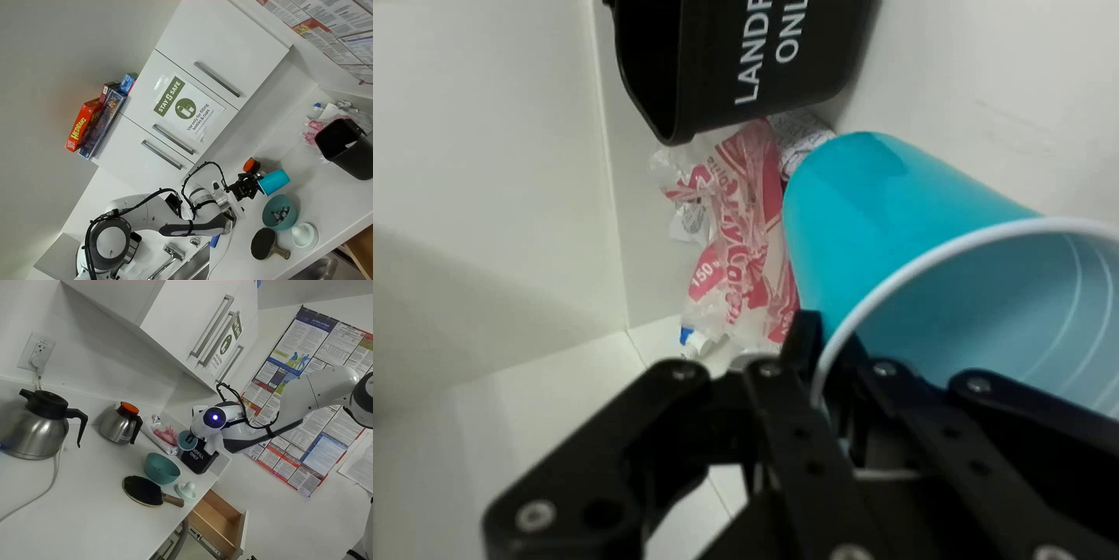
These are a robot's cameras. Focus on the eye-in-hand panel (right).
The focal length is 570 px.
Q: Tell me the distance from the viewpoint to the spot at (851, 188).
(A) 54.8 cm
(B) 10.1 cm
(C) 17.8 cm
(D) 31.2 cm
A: (C) 17.8 cm
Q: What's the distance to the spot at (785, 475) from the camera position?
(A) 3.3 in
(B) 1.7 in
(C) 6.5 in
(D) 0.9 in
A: (A) 3.3 in
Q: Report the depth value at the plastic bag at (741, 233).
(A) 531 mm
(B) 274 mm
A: (A) 531 mm
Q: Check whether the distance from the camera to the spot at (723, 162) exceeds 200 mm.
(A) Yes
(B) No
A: (A) Yes
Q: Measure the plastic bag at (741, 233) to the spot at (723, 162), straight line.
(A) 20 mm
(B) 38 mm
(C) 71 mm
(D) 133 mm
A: (C) 71 mm
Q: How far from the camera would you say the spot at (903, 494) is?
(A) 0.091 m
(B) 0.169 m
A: (A) 0.091 m
